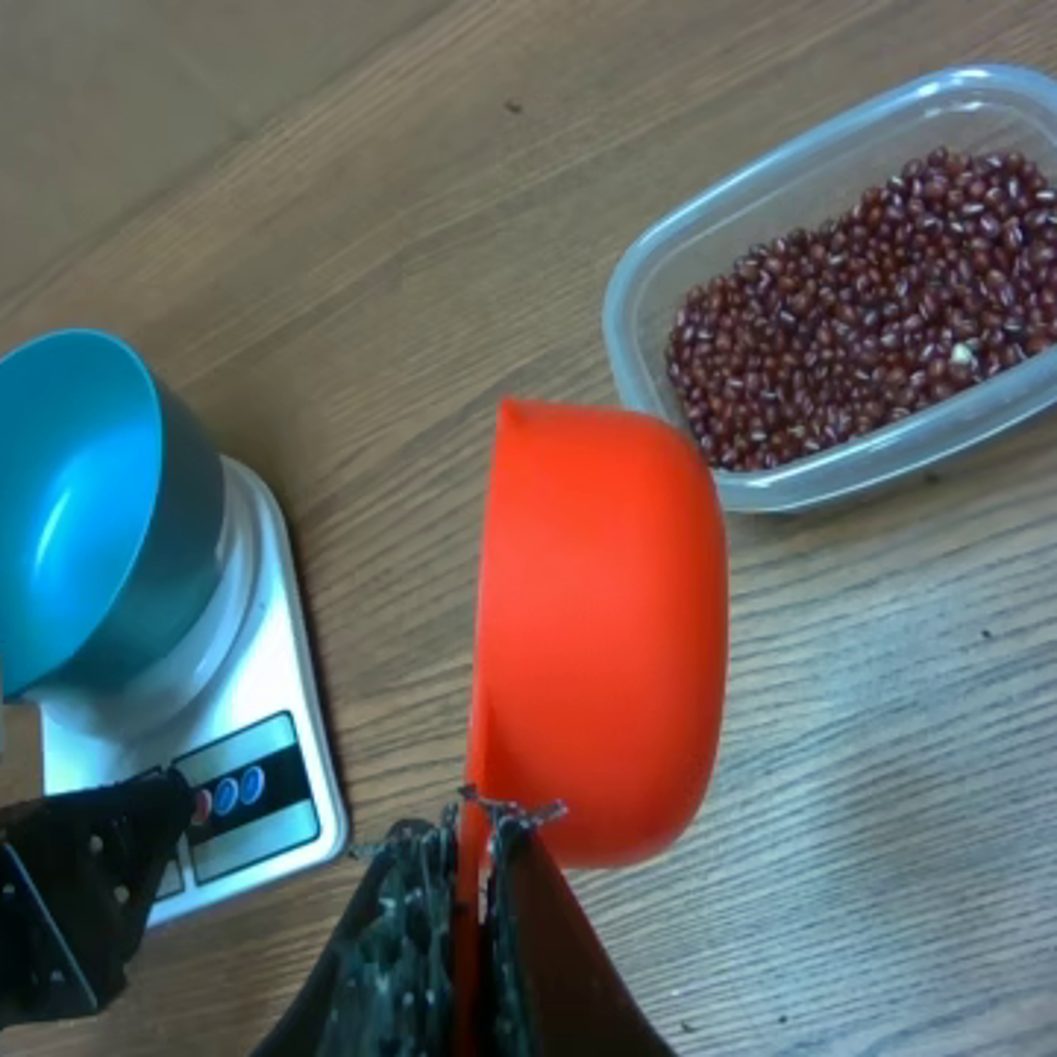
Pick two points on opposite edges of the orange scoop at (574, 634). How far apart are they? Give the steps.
Real size ≈ 2.8 cm
Edge pixels: (476, 628), (725, 645)
Size in pixels = √((725 − 476)² + (645 − 628)²) = 250 px
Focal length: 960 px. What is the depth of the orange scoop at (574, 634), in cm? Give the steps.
Depth = focal length × real size / size in pixels = 960 × 2.8 / 250 = 10.8 cm
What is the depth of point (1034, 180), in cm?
30.0
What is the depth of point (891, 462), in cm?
27.9
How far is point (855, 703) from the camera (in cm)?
32.2
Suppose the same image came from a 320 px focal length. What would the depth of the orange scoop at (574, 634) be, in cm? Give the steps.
Depth = focal length × real size / size in pixels = 320 × 2.8 / 250 = 3.6 cm
